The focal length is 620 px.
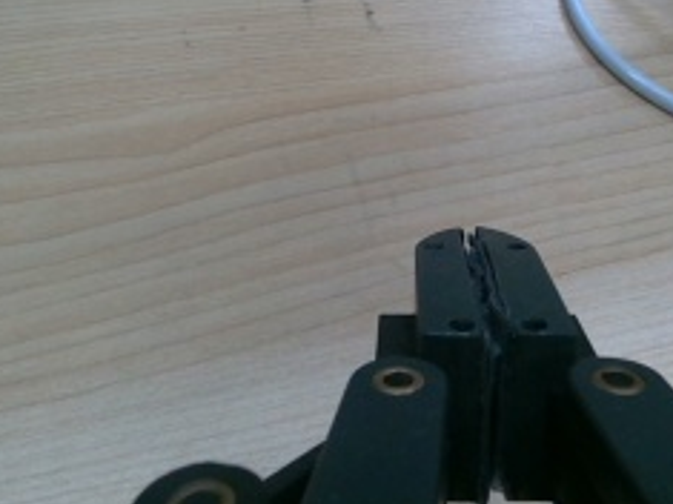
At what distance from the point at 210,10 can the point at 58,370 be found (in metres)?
0.133

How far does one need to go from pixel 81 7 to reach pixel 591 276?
0.620ft

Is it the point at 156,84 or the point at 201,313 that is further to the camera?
the point at 156,84

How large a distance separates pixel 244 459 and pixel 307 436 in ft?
0.048

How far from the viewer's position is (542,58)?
212 mm

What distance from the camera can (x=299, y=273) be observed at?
0.168 m

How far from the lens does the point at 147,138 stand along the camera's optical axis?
19.1cm

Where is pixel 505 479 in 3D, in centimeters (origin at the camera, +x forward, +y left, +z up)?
(8.0, -2.2, -3.0)

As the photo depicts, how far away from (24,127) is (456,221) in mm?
130

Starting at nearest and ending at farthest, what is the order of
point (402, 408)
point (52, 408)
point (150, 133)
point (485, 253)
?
point (402, 408) < point (485, 253) < point (52, 408) < point (150, 133)

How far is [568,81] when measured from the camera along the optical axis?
20.6cm

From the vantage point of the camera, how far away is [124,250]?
0.563ft

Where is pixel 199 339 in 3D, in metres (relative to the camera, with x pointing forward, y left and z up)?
(0.158, 0.033, -0.022)

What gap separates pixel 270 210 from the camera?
7.01 inches

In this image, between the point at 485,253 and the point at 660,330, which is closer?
the point at 485,253

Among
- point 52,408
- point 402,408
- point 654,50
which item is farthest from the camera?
point 654,50

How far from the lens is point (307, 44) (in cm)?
21.3

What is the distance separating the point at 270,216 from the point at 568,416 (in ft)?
0.393

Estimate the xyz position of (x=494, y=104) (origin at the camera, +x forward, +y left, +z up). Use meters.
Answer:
(0.201, -0.052, 0.049)

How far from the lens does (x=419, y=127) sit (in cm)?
19.5

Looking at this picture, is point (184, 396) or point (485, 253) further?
point (184, 396)

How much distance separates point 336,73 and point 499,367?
0.487 ft

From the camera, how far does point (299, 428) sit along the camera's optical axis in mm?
147
